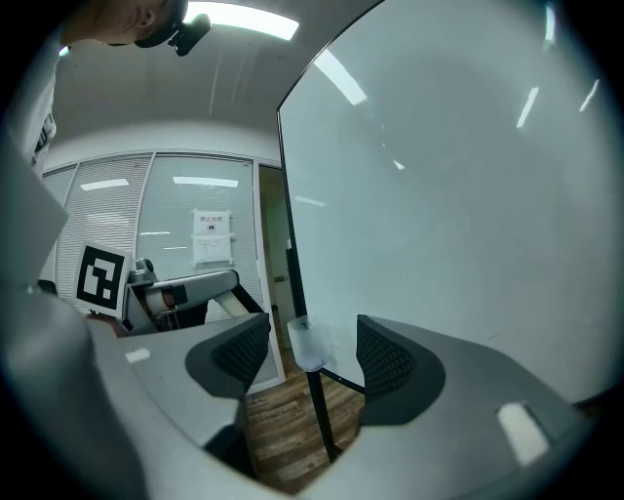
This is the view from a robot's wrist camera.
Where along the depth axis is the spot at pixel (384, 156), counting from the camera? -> The camera is 18.3 centimeters from the spot at pixel (384, 156).
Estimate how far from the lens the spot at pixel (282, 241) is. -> About 153.5 centimeters.
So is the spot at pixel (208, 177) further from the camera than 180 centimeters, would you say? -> no
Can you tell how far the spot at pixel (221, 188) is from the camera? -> Its depth is about 123.0 centimeters.
